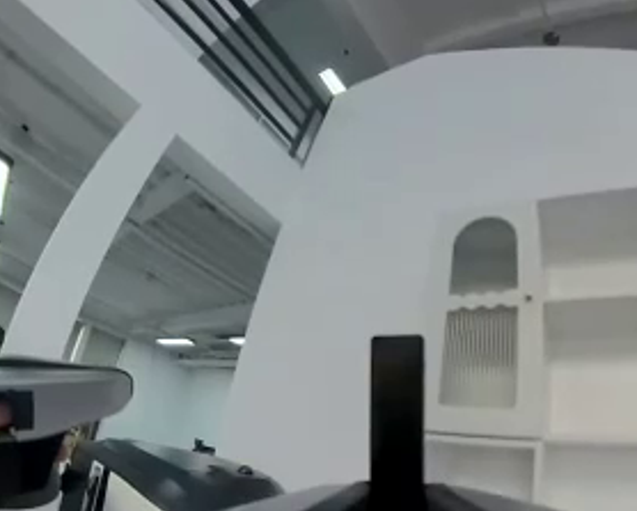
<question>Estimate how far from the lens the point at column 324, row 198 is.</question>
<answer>1.983 m</answer>
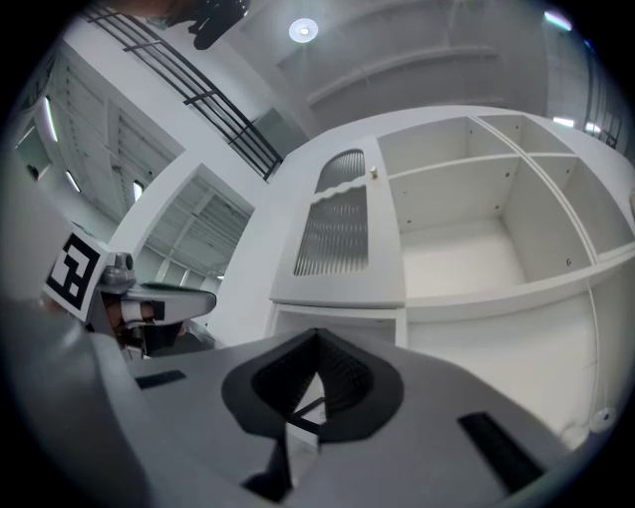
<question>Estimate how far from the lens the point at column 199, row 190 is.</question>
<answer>1.599 m</answer>
